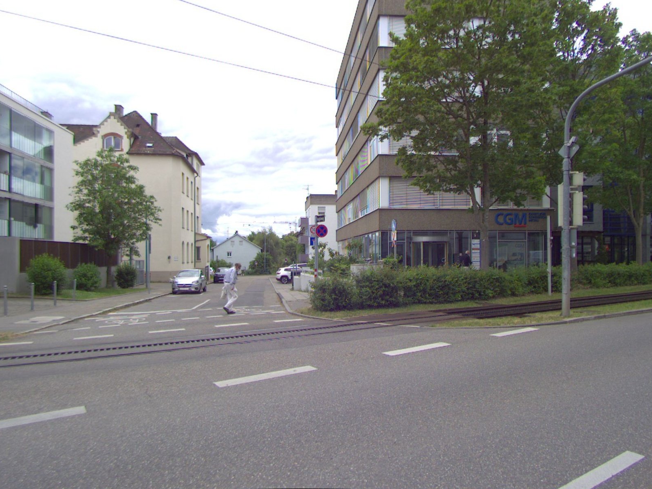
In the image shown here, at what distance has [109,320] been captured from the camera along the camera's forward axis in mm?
10499

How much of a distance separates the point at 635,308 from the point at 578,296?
4398 millimetres

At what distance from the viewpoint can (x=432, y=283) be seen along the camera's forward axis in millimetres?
13633

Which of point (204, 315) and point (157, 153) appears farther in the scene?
point (157, 153)

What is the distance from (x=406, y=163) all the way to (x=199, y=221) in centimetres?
4036

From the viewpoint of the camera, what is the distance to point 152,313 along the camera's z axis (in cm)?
1183

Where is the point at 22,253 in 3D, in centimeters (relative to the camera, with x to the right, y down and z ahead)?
(-1410, 40, 1800)

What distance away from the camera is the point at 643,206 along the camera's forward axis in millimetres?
28024

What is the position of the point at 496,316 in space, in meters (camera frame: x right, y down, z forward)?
(4.23, 1.73, 10.18)

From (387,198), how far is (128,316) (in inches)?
710

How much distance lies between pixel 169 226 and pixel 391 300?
31.3 meters

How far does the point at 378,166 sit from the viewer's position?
2574cm

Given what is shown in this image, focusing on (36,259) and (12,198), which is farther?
(12,198)

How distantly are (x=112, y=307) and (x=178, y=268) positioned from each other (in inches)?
1008

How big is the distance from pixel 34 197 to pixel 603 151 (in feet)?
110

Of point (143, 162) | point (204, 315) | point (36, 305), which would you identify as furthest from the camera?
point (143, 162)

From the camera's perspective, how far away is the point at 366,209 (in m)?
29.5

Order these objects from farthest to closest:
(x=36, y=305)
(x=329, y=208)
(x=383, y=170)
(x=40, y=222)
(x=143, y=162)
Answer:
1. (x=329, y=208)
2. (x=143, y=162)
3. (x=40, y=222)
4. (x=383, y=170)
5. (x=36, y=305)

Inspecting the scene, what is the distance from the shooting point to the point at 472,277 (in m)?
15.0

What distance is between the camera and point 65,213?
101 ft

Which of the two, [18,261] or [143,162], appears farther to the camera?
[143,162]

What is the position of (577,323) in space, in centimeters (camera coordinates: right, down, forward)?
(564, 171, 931)

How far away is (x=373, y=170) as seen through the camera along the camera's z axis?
2671 centimetres
